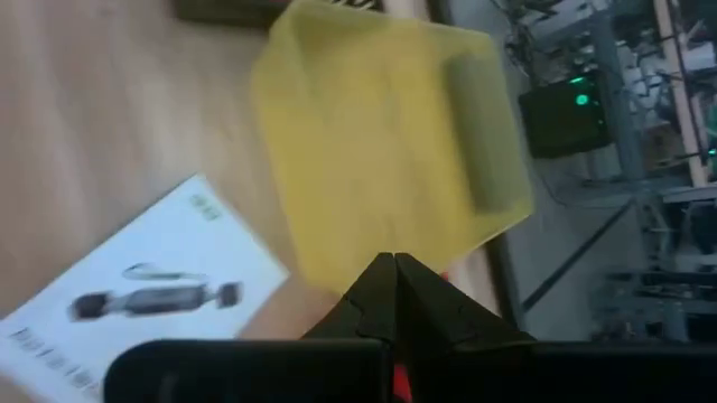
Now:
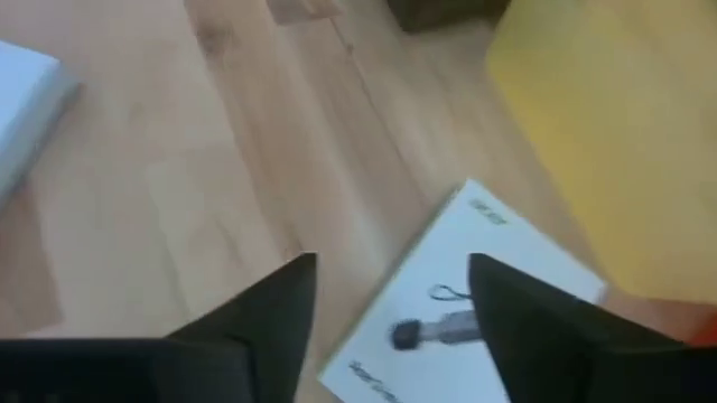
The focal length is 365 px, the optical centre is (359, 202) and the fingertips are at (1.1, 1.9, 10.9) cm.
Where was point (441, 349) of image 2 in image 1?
[125, 319]
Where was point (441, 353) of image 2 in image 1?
[124, 322]
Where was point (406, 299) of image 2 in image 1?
[98, 274]
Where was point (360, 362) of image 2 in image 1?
[34, 329]
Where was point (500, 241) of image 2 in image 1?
[207, 233]
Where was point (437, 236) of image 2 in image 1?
[147, 221]
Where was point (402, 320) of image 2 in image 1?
[89, 294]
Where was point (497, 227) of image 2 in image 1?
[209, 222]
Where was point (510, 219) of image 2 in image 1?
[222, 216]
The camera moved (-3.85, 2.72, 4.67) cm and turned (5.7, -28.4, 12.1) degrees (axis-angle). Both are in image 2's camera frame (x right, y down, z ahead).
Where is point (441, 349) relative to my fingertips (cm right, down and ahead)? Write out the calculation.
Match in image 1: (125, 319)
Lens distortion: small
Corrected for the turn = (125, 319) rotated by (-5.7, 28.4, -12.1) degrees = (355, 364)
Parallax in x = 355 - 441 = -86 px
Pixels from centre = 355 - 359 = -4 px
Depth = (focal length × move right - pixels from centre × move ahead) / parallax = (365 × (-3.85) - (-4) × 4.67) / (-86) = (-1405.25 - (-18.68)) / (-86) = -1386.57 / (-86) = 16.1 cm
Right of the camera = (x - centre x) × depth / focal length = (441 - 359) × 16.1 / 365 = 3.6 cm
Down from the camera = (y - centre y) × depth / focal length = (349 - 202) × 16.1 / 365 = 6.5 cm
From the fingertips = (right, down, depth) - fingertips = (3.6, 6.5, 16.1) - (1.1, 1.9, 10.9) = (2.5, 4.6, 5.2) cm
Between the fingers? no
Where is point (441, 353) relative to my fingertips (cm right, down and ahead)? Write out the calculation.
Match in image 1: (124, 322)
Lens distortion: small
Corrected for the turn = (124, 322) rotated by (-5.7, 28.4, -12.1) degrees = (355, 367)
Parallax in x = 355 - 441 = -86 px
Pixels from centre = 355 - 359 = -4 px
Depth = (focal length × move right - pixels from centre × move ahead) / parallax = (365 × (-3.85) - (-4) × 4.67) / (-86) = (-1405.25 - (-18.68)) / (-86) = -1386.57 / (-86) = 16.1 cm
Right of the camera = (x - centre x) × depth / focal length = (441 - 359) × 16.1 / 365 = 3.6 cm
Down from the camera = (y - centre y) × depth / focal length = (353 - 202) × 16.1 / 365 = 6.7 cm
From the fingertips = (right, down, depth) - fingertips = (3.6, 6.7, 16.1) - (1.1, 1.9, 10.9) = (2.5, 4.8, 5.2) cm
Between the fingers? no
